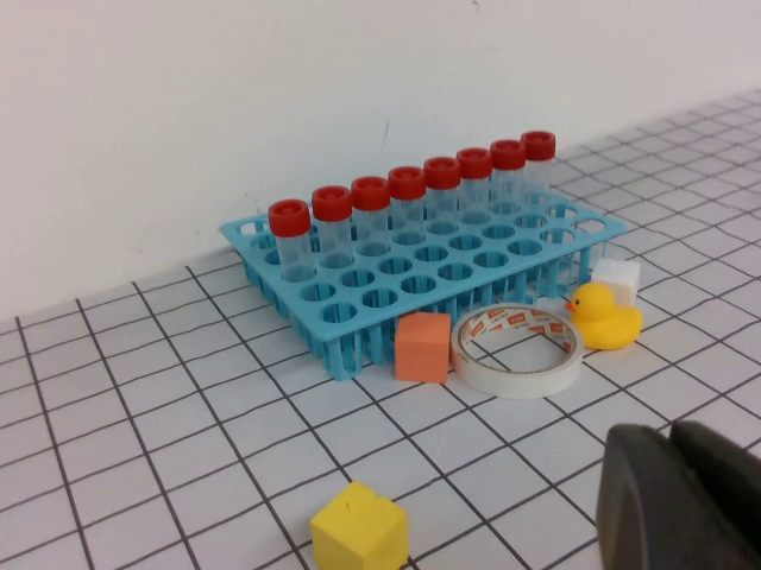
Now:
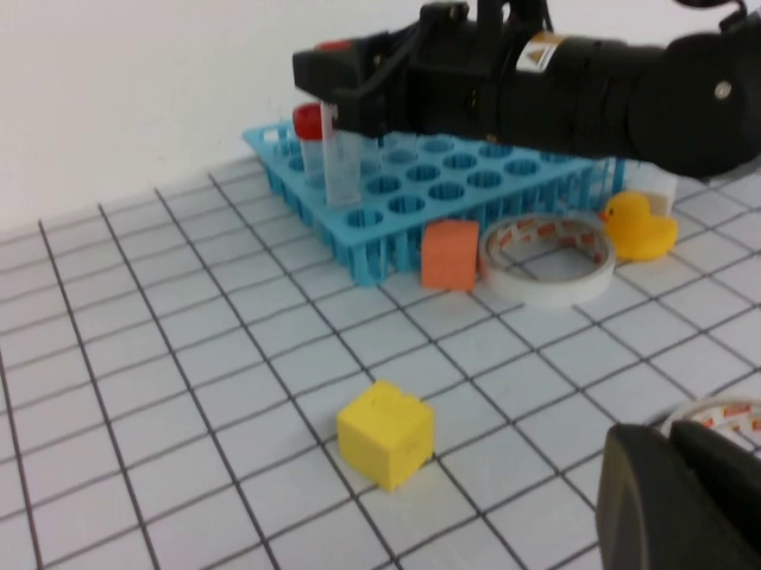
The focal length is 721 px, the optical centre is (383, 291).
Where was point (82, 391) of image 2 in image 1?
[55, 496]
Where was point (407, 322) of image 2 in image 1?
[382, 416]
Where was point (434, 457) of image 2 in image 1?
[409, 562]
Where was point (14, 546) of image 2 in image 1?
out of view
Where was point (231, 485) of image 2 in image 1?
out of view
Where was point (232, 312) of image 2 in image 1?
[207, 410]
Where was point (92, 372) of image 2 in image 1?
[65, 475]
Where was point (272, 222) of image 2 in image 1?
[249, 314]
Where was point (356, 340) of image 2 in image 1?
[331, 436]
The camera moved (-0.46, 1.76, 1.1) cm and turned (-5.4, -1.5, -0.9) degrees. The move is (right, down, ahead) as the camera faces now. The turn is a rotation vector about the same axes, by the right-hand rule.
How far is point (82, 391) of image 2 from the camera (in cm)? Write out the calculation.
In image 1: (55, 496)
Lens distortion: small
With the camera's turn undone = (55, 496) rotated by (5.4, 1.5, 0.9) degrees = (82, 418)
Shift in y = 418 - 391 = 27 px
Pixels from centre = 418 - 291 = 127 px
Depth = (focal length · move down - pixels from centre · move ahead) / shift = (721 · 1.76 - 127 · 1.1) / 27 = (1268.96 - 139.7) / 27 = 1129.26 / 27 = 41.8 cm
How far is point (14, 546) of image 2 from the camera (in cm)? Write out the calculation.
In image 1: out of view, so can't triangulate
Depth ≈ 34.2 cm
